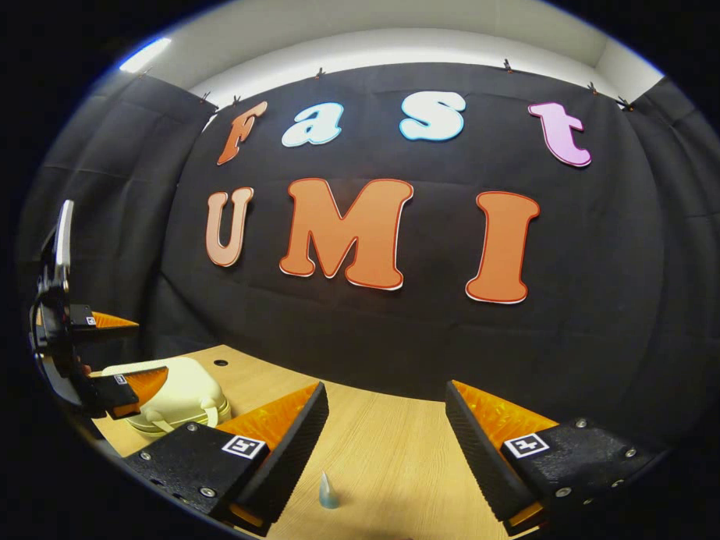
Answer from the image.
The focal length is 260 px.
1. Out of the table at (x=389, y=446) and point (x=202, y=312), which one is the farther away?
point (x=202, y=312)
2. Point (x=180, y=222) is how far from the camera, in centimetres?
approximately 89.7 centimetres
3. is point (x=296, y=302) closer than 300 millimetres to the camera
no
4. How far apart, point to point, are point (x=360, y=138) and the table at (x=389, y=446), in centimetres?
approximately 87.6 centimetres
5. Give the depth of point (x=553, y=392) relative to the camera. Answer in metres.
approximately 0.453 metres
